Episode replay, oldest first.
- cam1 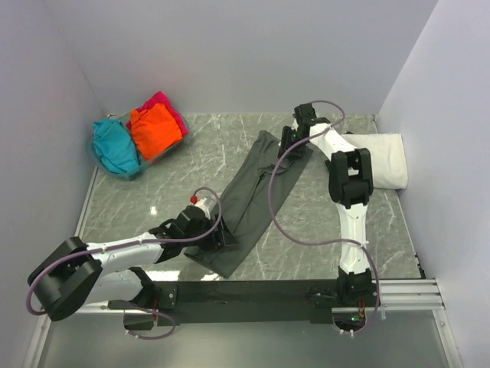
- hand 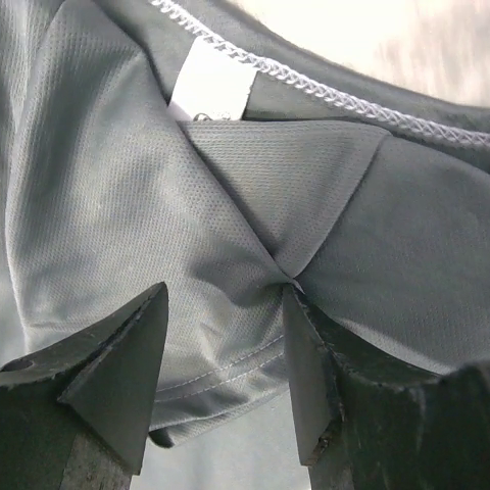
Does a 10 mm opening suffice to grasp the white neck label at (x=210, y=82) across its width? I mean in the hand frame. No.
